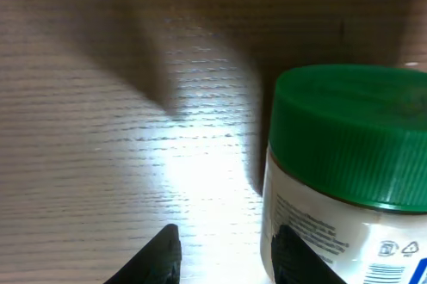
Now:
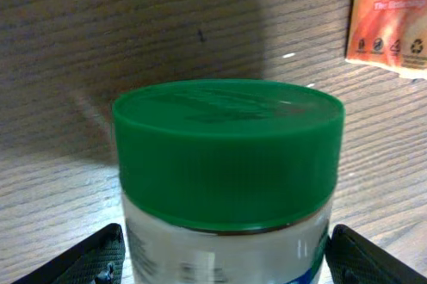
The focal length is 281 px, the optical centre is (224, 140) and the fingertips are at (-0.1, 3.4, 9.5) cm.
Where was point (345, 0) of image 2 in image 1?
out of view
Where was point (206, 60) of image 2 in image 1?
[338, 52]
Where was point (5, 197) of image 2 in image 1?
[126, 131]
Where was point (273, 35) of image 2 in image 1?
[406, 42]
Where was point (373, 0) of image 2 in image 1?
out of view
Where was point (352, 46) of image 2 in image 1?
out of view
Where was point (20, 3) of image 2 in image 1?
out of view
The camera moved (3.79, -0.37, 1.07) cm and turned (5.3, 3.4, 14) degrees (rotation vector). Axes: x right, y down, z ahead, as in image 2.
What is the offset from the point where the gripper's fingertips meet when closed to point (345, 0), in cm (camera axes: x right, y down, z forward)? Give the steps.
Same point in image 1: out of view, so can't triangulate
Estimated depth: about 11.5 cm
Right of the camera = (x - centre x) * depth / focal length = (345 - 224) * 11.5 / 281 = 5.0 cm
Down from the camera = (y - centre y) * depth / focal length = (0 - 140) * 11.5 / 281 = -5.7 cm
From the fingertips = (right, down, depth) - fingertips = (5.0, -5.7, 11.5) - (-0.1, 3.4, 9.5) = (5.1, -9.1, 2.0) cm
Is that point where the fingertips would close? no
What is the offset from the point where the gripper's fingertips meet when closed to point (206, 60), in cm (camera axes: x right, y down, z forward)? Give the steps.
Same point in image 1: (338, 52)
Lens distortion: small
With the camera's turn undone = (338, 52) rotated by (-5.3, -3.4, -14) degrees = (296, 59)
Parallax in x = 296 - 206 = 90 px
Pixels from centre = 296 - 224 = 72 px
Depth = (focal length * move right - pixels from centre * move ahead) / parallax = (281 * 3.79 - 72 * 1.07) / 90 = (1064.99 - 77.04) / 90 = 987.95 / 90 = 11.0 cm
Right of the camera = (x - centre x) * depth / focal length = (206 - 224) * 11.0 / 281 = -0.7 cm
Down from the camera = (y - centre y) * depth / focal length = (60 - 140) * 11.0 / 281 = -3.1 cm
From the fingertips = (right, down, depth) - fingertips = (-0.7, -3.1, 11.0) - (-0.1, 3.4, 9.5) = (-0.6, -6.5, 1.5) cm
Is that point where the fingertips would close? no
